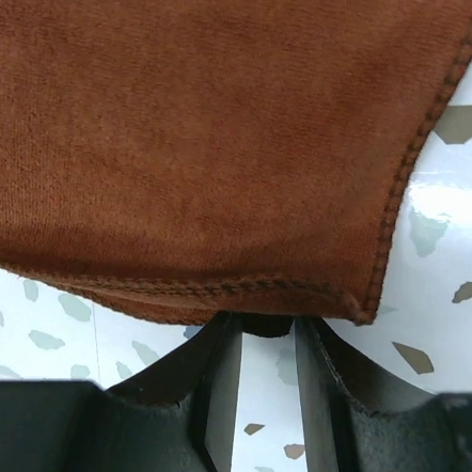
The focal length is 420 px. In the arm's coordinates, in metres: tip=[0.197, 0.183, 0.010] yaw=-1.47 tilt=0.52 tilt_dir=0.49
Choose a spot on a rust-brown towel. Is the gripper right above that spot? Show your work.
Rust-brown towel: at (183, 160)
Where the gripper would land: (267, 313)
Gap right in the image ≈ -0.026 m
Gap up in the image ≈ 0.053 m
Image right, in the arm's axes = (cos(yaw), sin(yaw)) = (cos(-1.47), sin(-1.47)) = (0.101, -0.995)
Image up, in the arm's axes = (-sin(yaw), cos(yaw)) = (0.995, 0.101)
Move = gap right · image right + gap up · image up = -0.026 · (0.101, -0.995) + 0.053 · (0.995, 0.101) = (0.050, 0.031) m
Goal = tip + move = (0.197, 0.183) + (0.050, 0.031) = (0.247, 0.214) m
Length of the move = √(0.050² + 0.031²) = 0.059 m
Lined up (within 0.02 m)? 0.059 ≥ 0.02, so no
